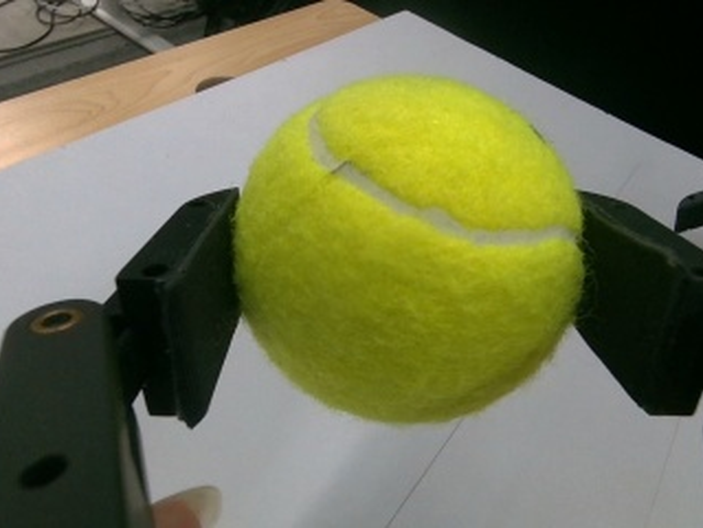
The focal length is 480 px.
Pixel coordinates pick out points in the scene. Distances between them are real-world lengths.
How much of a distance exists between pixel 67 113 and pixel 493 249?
0.401 metres

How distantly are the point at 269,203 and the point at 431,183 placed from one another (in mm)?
30

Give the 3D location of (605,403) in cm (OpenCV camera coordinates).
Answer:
(13.7, 7.5, 24.9)

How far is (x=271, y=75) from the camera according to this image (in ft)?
1.367

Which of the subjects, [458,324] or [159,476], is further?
[159,476]

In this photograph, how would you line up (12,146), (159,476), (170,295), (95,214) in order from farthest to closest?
(12,146) > (95,214) > (159,476) > (170,295)

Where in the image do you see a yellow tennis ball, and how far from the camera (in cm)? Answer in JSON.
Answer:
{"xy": [405, 249], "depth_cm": 7.5}

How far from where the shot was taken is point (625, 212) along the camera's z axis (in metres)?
0.092

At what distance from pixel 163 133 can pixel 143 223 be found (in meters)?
0.091

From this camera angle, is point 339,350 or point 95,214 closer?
point 339,350

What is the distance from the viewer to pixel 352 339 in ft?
0.264

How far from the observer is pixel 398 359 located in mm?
79

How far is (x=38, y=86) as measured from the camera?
146.2cm

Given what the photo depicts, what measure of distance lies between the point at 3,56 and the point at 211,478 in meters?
1.865

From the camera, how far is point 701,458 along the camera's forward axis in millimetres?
237

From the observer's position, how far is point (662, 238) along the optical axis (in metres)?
0.081

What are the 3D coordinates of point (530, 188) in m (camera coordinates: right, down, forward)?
(0.031, -0.013, 0.081)

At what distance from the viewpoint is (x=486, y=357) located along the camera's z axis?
0.079m
